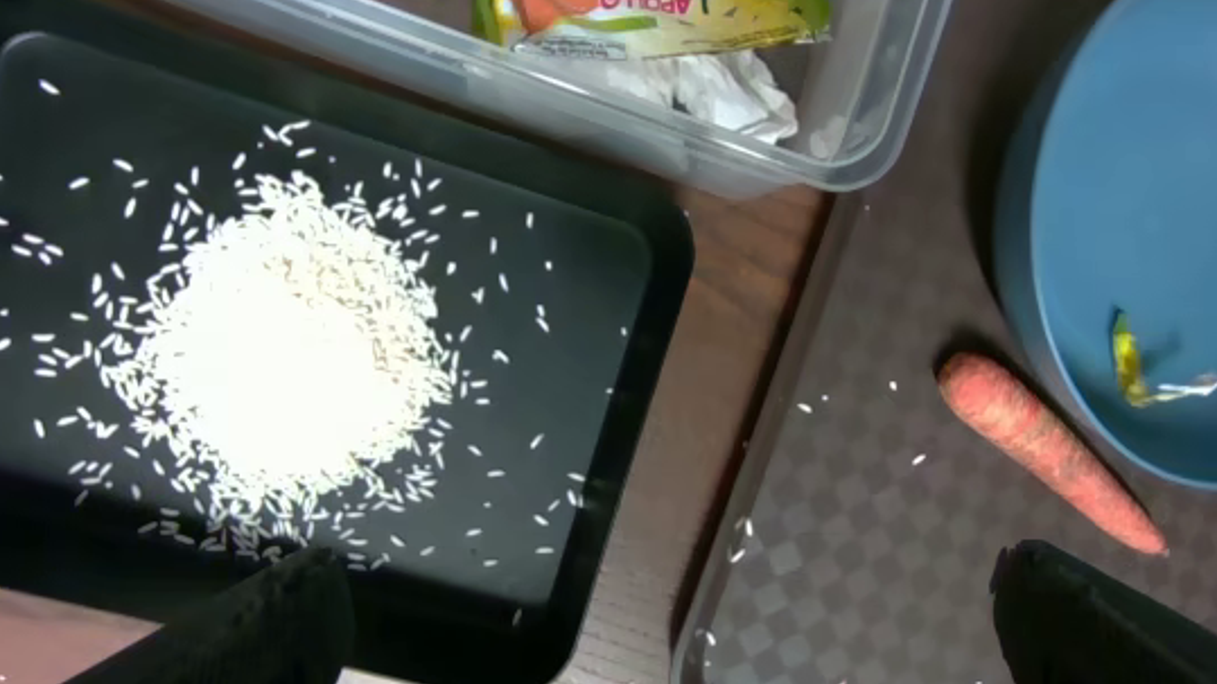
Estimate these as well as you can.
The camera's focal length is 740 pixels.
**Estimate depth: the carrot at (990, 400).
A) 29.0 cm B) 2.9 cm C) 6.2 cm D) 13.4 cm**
A

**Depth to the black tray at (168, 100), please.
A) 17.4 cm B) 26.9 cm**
B

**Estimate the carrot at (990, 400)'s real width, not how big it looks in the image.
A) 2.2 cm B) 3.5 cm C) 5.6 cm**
A

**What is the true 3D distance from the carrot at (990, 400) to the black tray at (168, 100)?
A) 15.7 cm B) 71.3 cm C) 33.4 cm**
C

